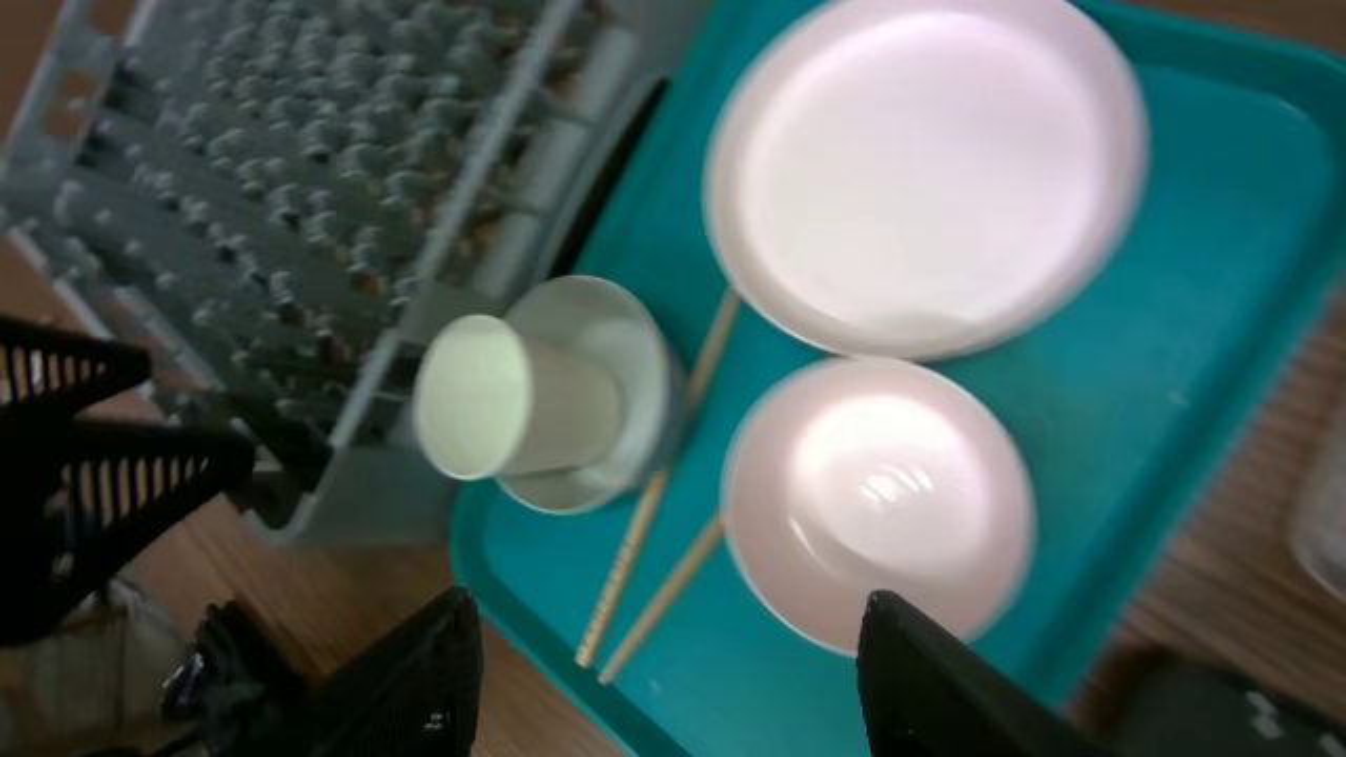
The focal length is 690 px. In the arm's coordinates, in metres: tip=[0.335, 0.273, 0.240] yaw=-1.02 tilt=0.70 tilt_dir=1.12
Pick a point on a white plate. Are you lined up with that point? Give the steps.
White plate: at (932, 146)
Where the gripper would land, going straight down: (881, 522)
Offset right in the picture ≈ 0.029 m
Offset up in the picture ≈ 0.175 m
Picture right, in the arm's axes = (cos(yaw), sin(yaw)) = (cos(-1.02), sin(-1.02)) = (0.523, -0.852)
Picture up, in the arm's axes = (-sin(yaw), cos(yaw)) = (0.852, 0.523)
Move = offset right * picture right + offset up * picture up = 0.029 * (0.523, -0.852) + 0.175 * (0.852, 0.523) = (0.164, 0.067) m
Target = tip + move = (0.335, 0.273) + (0.164, 0.067) = (0.499, 0.340) m
Distance to move = sqrt(0.164^2 + 0.067^2) = 0.177 m
Lined up (within 0.02 m)? 0.177 >= 0.02, so no
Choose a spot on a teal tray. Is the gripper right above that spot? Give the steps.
Teal tray: at (1124, 390)
Where the gripper would land, going straight down: (881, 522)
Offset right in the picture ≈ 0.098 m
Offset up in the picture ≈ 0.056 m
Picture right, in the arm's axes = (cos(yaw), sin(yaw)) = (cos(-1.02), sin(-1.02)) = (0.523, -0.852)
Picture up, in the arm's axes = (-sin(yaw), cos(yaw)) = (0.852, 0.523)
Move = offset right * picture right + offset up * picture up = 0.098 * (0.523, -0.852) + 0.056 * (0.852, 0.523) = (0.099, -0.054) m
Target = tip + move = (0.335, 0.273) + (0.099, -0.054) = (0.434, 0.219) m
Distance to move = sqrt(0.099^2 + (-0.054)^2) = 0.113 m
Lined up (within 0.02 m)? 0.113 >= 0.02, so no
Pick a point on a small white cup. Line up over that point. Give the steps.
Small white cup: at (516, 406)
Where the gripper would land, going straight down: (881, 522)
Offset right in the picture ≈ -0.146 m
Offset up in the picture ≈ 0.051 m
Picture right, in the arm's axes = (cos(yaw), sin(yaw)) = (cos(-1.02), sin(-1.02)) = (0.523, -0.852)
Picture up, in the arm's axes = (-sin(yaw), cos(yaw)) = (0.852, 0.523)
Move = offset right * picture right + offset up * picture up = -0.146 * (0.523, -0.852) + 0.051 * (0.852, 0.523) = (-0.033, 0.151) m
Target = tip + move = (0.335, 0.273) + (-0.033, 0.151) = (0.302, 0.424) m
Distance to move = sqrt((-0.033)^2 + 0.151^2) = 0.155 m
Already lined up (within 0.02 m)? 0.155 >= 0.02, so no
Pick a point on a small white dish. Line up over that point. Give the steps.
Small white dish: at (577, 314)
Where the gripper would land, going straight down: (881, 522)
Offset right in the picture ≈ -0.149 m
Offset up in the picture ≈ 0.105 m
Picture right, in the arm's axes = (cos(yaw), sin(yaw)) = (cos(-1.02), sin(-1.02)) = (0.523, -0.852)
Picture up, in the arm's axes = (-sin(yaw), cos(yaw)) = (0.852, 0.523)
Move = offset right * picture right + offset up * picture up = -0.149 * (0.523, -0.852) + 0.105 * (0.852, 0.523) = (0.012, 0.182) m
Target = tip + move = (0.335, 0.273) + (0.012, 0.182) = (0.347, 0.455) m
Distance to move = sqrt(0.012^2 + 0.182^2) = 0.182 m
Already lined up (within 0.02 m)? 0.182 >= 0.02, so no
